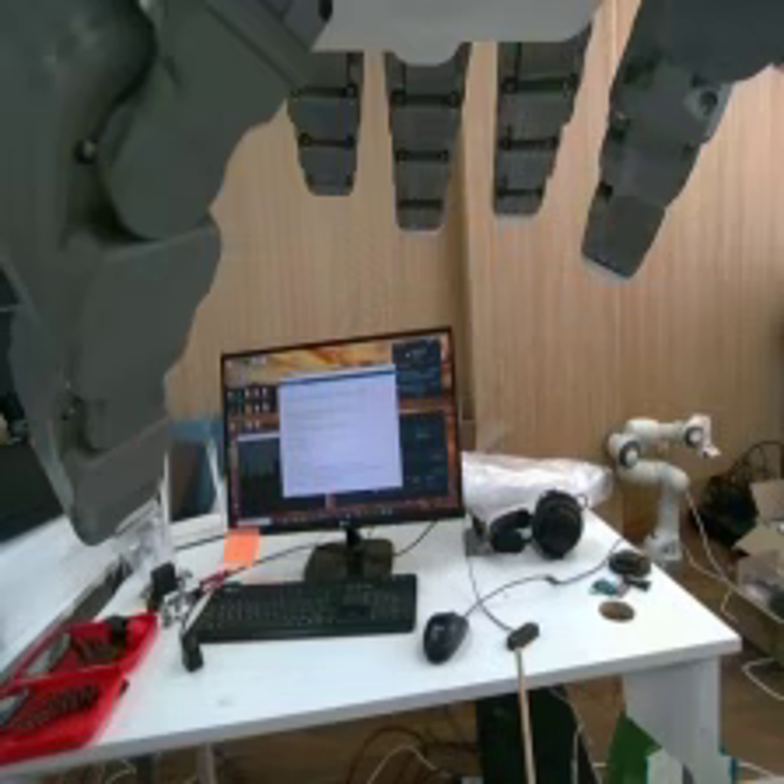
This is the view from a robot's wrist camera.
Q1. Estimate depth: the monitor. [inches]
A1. Measured from the camera, the monitor is 42.5 inches away.

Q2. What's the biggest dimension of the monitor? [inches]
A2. The real-world length of the monitor comes to approximately 20.4 inches.

